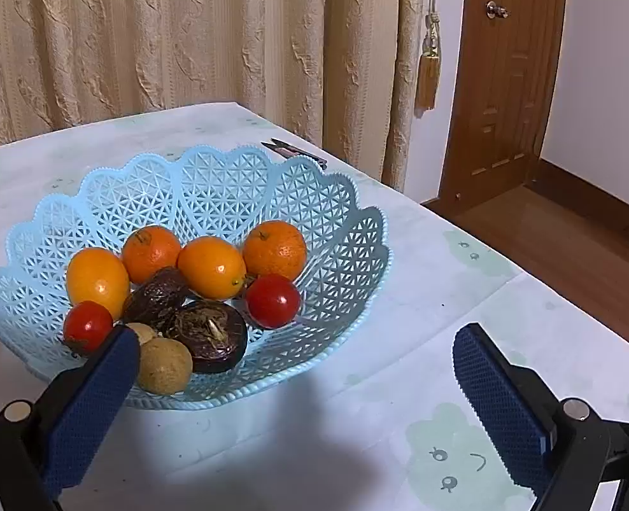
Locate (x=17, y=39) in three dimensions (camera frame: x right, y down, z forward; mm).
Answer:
(-550, -389, 485)

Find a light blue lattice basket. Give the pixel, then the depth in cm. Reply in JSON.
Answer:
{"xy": [196, 197], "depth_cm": 27.6}

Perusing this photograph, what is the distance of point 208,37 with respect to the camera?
708mm

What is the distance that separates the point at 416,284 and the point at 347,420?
0.353ft

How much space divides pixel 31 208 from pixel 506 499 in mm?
422

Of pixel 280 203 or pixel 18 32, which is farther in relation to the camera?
pixel 18 32

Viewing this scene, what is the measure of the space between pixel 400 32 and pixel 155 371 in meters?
0.939

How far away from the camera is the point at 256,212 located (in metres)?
0.271

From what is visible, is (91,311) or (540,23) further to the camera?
(540,23)

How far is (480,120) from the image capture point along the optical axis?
1502 mm

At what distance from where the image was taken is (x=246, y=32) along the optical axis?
686 mm

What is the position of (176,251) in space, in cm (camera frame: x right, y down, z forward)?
(-8.0, -0.2, 21.8)

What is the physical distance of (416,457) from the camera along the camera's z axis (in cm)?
15.1

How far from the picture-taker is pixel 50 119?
0.613 meters

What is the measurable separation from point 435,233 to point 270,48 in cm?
64.4

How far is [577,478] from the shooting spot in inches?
1.89

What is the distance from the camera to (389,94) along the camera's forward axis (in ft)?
2.945

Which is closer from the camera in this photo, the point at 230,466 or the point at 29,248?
the point at 230,466
